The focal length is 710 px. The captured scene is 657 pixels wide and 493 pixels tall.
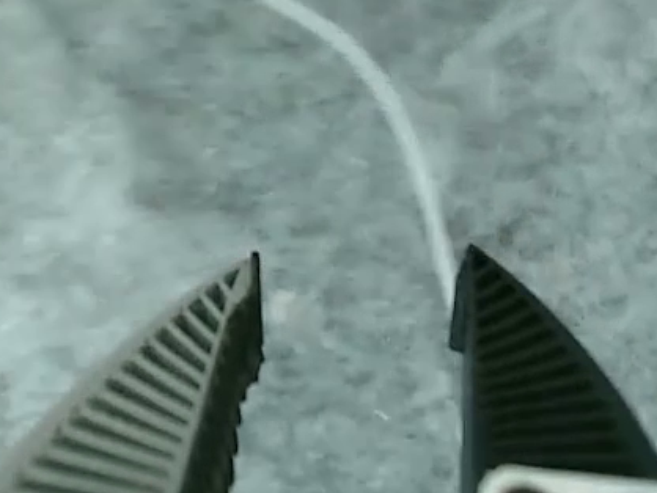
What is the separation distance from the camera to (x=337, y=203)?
5.86 inches

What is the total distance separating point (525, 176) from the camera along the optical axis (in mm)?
144

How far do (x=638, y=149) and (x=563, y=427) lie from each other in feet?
0.239

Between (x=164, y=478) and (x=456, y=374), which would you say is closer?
(x=164, y=478)

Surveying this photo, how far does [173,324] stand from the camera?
0.112 m

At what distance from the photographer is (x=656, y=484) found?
0.080 metres

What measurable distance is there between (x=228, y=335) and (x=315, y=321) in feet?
0.159

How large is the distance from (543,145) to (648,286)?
38mm

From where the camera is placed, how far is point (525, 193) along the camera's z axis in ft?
0.476

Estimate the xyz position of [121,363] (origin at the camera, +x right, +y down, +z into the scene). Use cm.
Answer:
(-2.9, 1.7, 10.3)

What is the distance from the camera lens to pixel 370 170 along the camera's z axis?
0.146 metres

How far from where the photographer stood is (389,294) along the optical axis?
0.506ft

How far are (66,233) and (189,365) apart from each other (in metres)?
0.068

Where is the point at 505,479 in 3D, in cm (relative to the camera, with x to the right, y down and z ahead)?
(1.9, 2.5, 7.8)

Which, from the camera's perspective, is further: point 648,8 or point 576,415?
point 648,8

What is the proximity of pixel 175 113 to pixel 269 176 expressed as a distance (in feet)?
0.077

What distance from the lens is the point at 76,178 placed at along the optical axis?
0.154 metres

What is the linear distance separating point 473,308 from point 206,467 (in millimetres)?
49

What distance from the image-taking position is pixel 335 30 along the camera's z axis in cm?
13.9

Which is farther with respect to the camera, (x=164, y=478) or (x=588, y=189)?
(x=588, y=189)

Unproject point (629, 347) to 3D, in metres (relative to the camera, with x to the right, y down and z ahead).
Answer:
(0.065, 0.022, 0.154)
